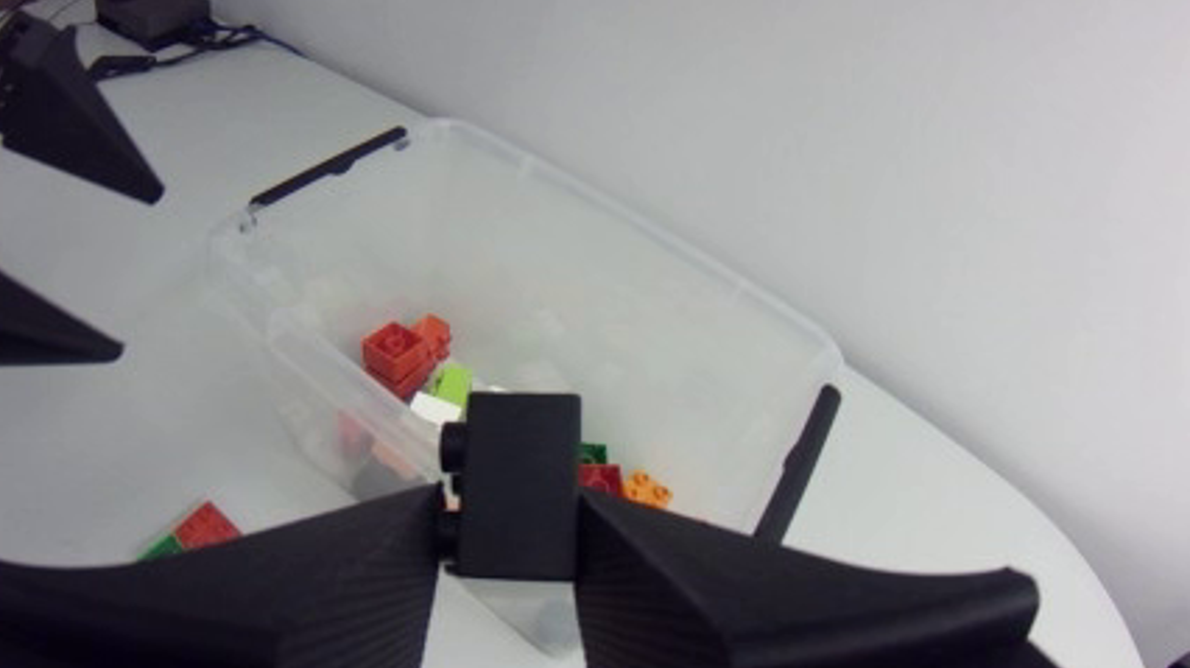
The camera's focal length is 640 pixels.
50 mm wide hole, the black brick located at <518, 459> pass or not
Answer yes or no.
yes
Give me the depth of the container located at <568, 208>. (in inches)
14.1 in
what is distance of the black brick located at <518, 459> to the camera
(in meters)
0.100 m
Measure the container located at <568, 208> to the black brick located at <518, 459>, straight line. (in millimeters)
275 mm
